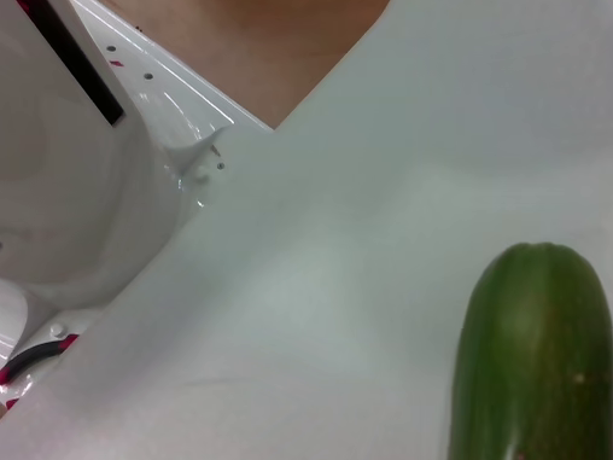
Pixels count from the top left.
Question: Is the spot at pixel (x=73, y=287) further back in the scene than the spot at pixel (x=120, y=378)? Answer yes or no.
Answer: yes

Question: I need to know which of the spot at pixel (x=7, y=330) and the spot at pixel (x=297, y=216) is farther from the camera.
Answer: the spot at pixel (x=7, y=330)

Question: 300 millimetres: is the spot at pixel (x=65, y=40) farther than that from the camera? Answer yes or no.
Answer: yes

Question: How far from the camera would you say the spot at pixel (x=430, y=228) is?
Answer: 243 millimetres

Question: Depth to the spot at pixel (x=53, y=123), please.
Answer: 580 millimetres

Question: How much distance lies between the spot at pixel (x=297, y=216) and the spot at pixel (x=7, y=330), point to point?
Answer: 575 millimetres

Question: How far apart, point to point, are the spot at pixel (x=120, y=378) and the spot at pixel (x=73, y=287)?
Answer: 508 millimetres

